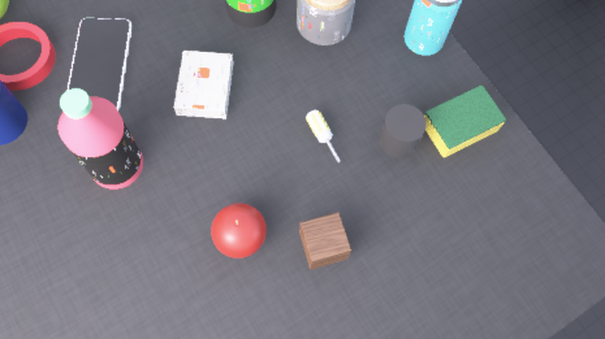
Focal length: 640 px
Can you tell how far the block at x=324, y=240 is from the camera?
(1) 115 mm (2) 798 mm (3) 418 mm (4) 219 mm
2
what is distance of the jar at x=433, y=11 to the camera
(1) 3381 mm (2) 841 mm (3) 1686 mm (4) 420 mm
2
Tell me if the spot at pixel x=441, y=137 is beyond 2000 mm from the camera.
(1) No (2) Yes
1
How far does the camera sit from the spot at pixel x=89, y=161?
(1) 2339 mm (2) 775 mm (3) 1347 mm (4) 4063 mm
2
Depth reading at the spot at pixel x=341, y=27?
(1) 915 mm (2) 462 mm
1
What distance separates the spot at pixel x=374, y=285 from the camera?
(1) 832 mm (2) 218 mm (3) 425 mm
1
The spot at pixel x=272, y=224 — depth?
(1) 520 mm (2) 857 mm
2
Estimate, in the real 3D scene, the distance from the block at x=324, y=240 to the jar at x=433, y=11.
(1) 336 mm (2) 900 mm (3) 550 mm (4) 206 mm
1
